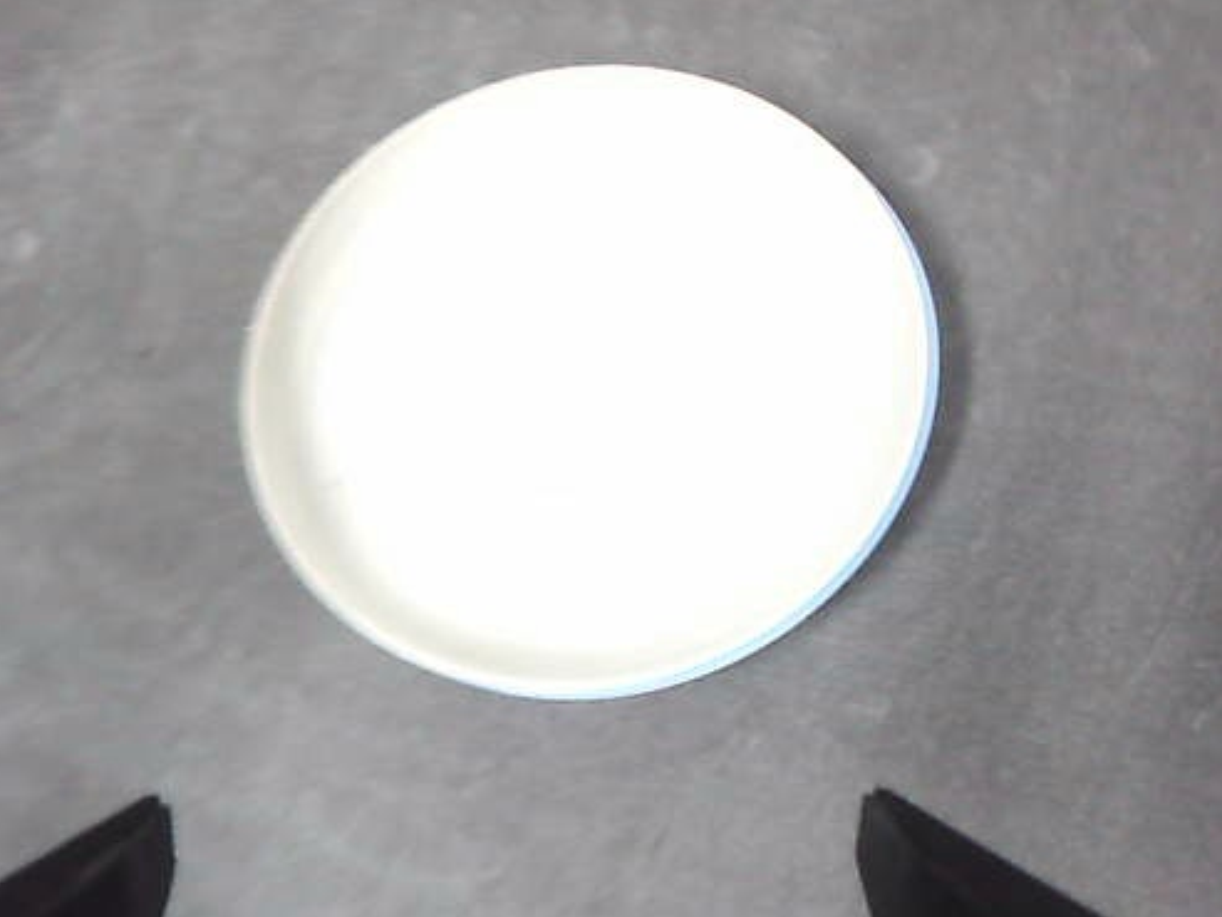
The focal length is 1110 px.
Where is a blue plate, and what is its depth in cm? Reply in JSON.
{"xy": [918, 405], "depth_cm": 31.5}
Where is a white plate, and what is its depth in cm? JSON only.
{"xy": [593, 375], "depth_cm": 36.0}
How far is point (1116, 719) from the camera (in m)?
0.296
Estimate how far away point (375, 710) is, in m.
0.349
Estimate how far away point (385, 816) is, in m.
0.337
